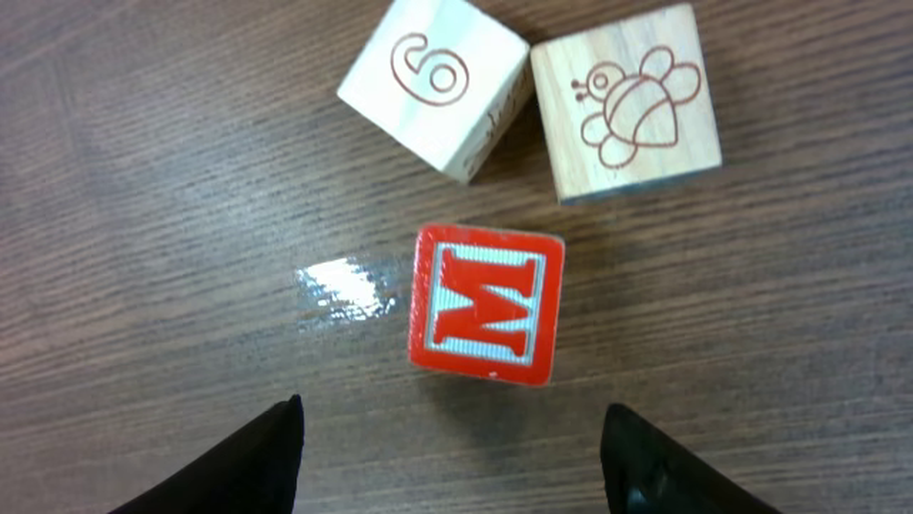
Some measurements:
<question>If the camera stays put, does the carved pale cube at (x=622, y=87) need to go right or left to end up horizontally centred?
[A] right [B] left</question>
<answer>B</answer>
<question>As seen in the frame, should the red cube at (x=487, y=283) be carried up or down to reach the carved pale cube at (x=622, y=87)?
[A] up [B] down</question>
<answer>A</answer>
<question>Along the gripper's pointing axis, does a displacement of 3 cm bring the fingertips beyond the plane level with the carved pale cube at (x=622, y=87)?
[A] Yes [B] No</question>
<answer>A</answer>
